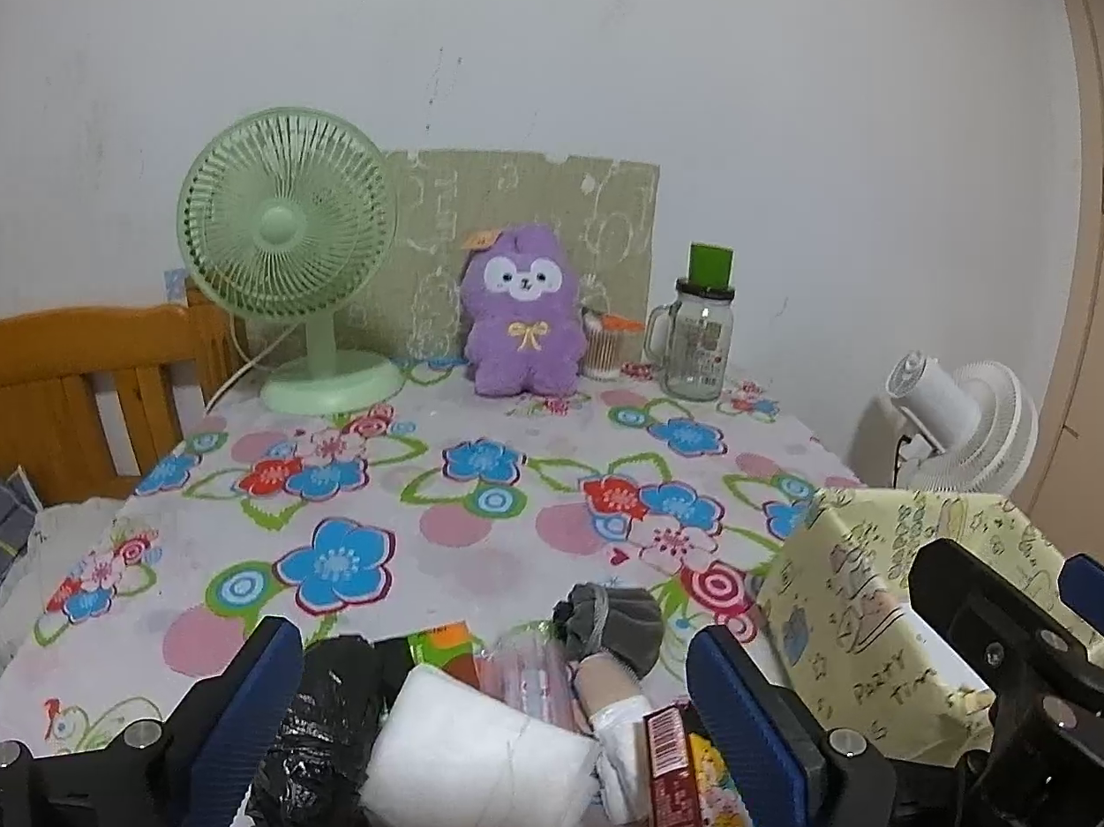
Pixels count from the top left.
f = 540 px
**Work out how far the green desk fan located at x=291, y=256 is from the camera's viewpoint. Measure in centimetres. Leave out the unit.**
43.6

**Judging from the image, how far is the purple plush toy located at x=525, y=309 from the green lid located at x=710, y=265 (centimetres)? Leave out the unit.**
22.0

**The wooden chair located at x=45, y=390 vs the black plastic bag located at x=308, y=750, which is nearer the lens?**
black plastic bag

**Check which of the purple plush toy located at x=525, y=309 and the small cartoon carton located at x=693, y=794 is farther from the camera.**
purple plush toy

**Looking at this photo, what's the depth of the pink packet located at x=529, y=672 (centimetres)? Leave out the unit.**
26.5

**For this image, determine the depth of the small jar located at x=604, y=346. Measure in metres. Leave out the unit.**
0.642

